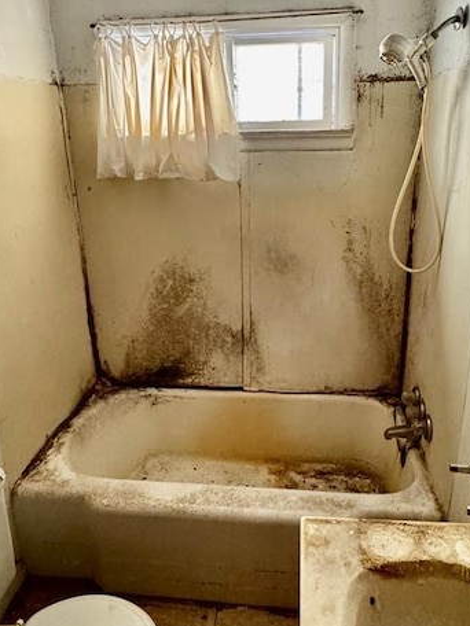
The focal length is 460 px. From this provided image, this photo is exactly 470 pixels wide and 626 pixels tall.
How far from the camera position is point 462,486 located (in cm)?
137

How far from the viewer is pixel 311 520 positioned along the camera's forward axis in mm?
1033

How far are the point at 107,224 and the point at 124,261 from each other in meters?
0.19

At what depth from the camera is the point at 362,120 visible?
6.02 ft

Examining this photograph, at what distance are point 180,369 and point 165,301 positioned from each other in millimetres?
362

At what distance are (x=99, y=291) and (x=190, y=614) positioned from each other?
4.51 feet

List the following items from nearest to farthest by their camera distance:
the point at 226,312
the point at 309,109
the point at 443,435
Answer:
the point at 443,435 → the point at 309,109 → the point at 226,312

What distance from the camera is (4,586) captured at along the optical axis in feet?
4.54

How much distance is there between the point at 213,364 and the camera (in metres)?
2.33

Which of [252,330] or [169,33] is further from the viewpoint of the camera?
[252,330]

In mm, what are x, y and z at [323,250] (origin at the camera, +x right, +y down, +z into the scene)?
(404, -292, 2052)

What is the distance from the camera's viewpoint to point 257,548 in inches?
63.7

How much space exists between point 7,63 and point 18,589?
187cm

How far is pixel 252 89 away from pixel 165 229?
28.4 inches

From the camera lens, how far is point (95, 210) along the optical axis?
2.13 meters

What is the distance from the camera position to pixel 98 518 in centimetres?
167

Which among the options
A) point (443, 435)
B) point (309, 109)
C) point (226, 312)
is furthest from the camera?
point (226, 312)

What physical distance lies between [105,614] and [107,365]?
125cm

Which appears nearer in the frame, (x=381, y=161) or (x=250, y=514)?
(x=250, y=514)

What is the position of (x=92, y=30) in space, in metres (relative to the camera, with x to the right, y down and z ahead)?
(-0.58, -1.17, 1.84)

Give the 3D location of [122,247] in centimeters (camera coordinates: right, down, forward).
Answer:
(-52, -32, 218)

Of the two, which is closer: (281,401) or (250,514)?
(250,514)

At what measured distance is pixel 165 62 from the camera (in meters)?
1.77
